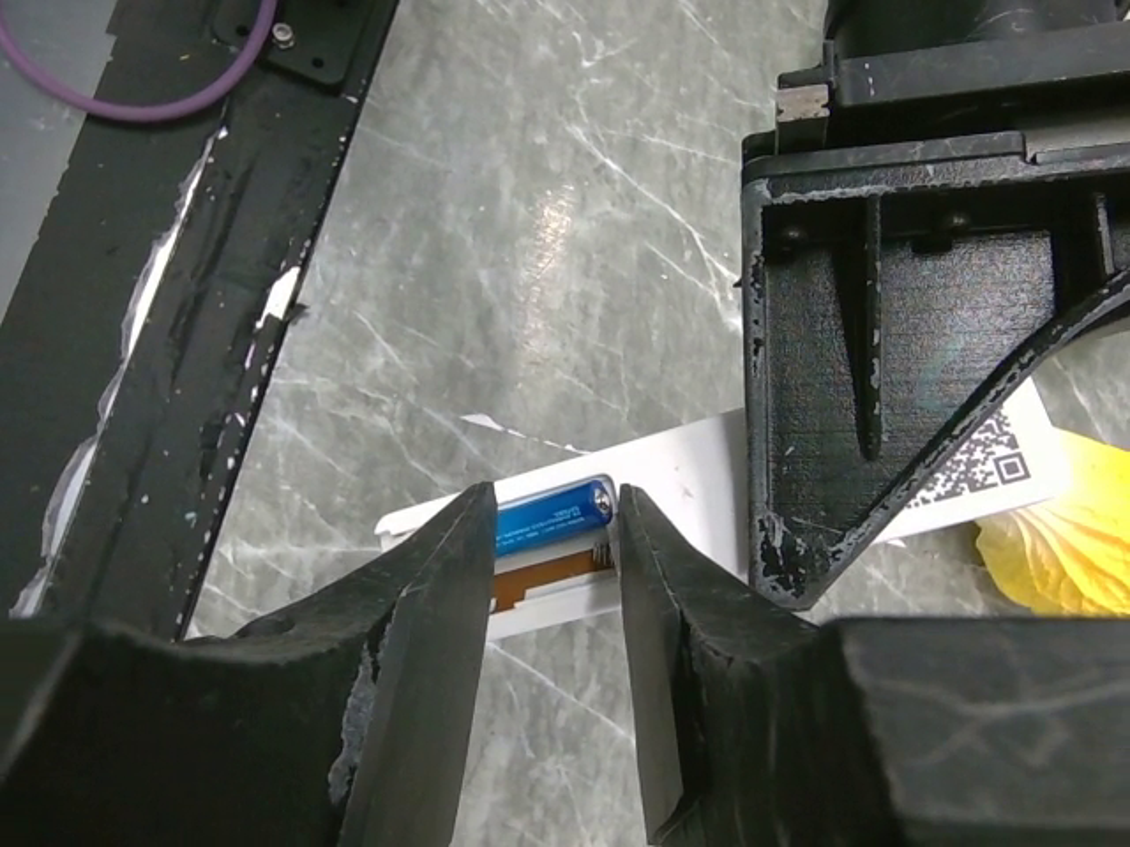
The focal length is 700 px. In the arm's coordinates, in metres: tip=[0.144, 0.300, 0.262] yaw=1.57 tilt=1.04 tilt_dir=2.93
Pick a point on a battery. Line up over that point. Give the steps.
Battery: at (558, 516)
Where the gripper would land: (543, 506)
Offset right in the picture ~ 0.003 m
Offset up in the picture ~ -0.002 m
Picture right, in the arm's axes = (cos(yaw), sin(yaw)) = (cos(1.57), sin(1.57)) = (0.001, 1.000)
Picture up, in the arm's axes = (-sin(yaw), cos(yaw)) = (-1.000, 0.001)
Move = offset right * picture right + offset up * picture up = 0.003 * (0.001, 1.000) + (-0.002) * (-1.000, 0.001) = (0.002, 0.003) m
New position = tip + move = (0.144, 0.300) + (0.002, 0.003) = (0.146, 0.303) m
Distance to move = sqrt(0.002**2 + 0.003**2) = 0.004 m
Lined up before moving (within 0.02 m)? 0.004 < 0.02, so yes
